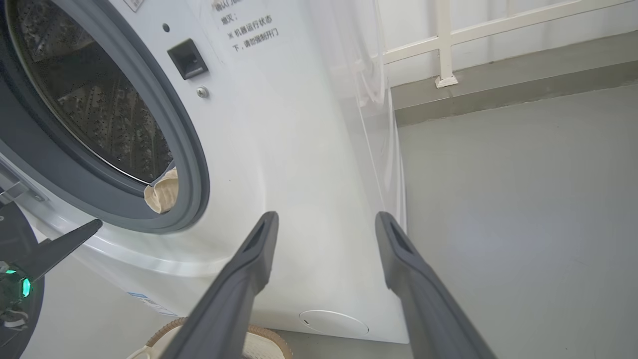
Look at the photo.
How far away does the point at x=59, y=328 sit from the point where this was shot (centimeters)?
approximately 63.3 centimeters
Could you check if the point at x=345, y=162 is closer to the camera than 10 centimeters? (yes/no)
no
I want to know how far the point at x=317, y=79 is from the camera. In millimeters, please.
approximately 118 millimeters
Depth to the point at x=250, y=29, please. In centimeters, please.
approximately 11.3 centimeters
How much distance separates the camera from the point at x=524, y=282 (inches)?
approximately 14.0 inches
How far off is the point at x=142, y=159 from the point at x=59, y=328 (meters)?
approximately 0.601 meters
